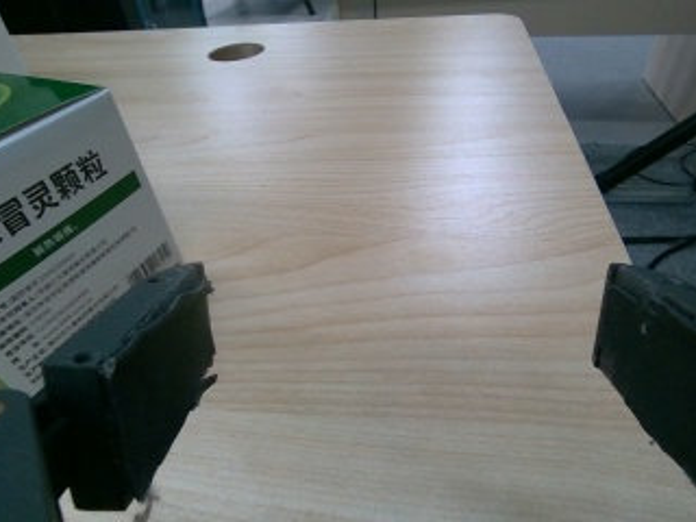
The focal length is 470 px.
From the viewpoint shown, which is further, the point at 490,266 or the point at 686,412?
the point at 490,266

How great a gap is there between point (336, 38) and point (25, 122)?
352 mm

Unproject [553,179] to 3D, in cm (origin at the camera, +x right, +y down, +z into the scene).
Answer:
(9.9, -3.9, 22.4)

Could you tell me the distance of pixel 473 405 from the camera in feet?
0.452

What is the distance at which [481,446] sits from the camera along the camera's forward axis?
0.128 meters

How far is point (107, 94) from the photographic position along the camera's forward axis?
134 mm

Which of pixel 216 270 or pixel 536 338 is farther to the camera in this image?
pixel 216 270

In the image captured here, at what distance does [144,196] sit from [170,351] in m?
0.092

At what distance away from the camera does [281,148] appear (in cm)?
27.0

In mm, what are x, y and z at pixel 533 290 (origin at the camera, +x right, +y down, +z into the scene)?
(68, 11, 170)

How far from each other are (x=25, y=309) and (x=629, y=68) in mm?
1947

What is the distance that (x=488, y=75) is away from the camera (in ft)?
1.085

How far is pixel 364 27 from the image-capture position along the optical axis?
0.443m

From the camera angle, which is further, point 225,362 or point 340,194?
point 340,194

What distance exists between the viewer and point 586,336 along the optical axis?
0.153 meters

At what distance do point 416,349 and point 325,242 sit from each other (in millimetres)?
67

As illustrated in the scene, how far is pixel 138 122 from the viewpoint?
0.316m
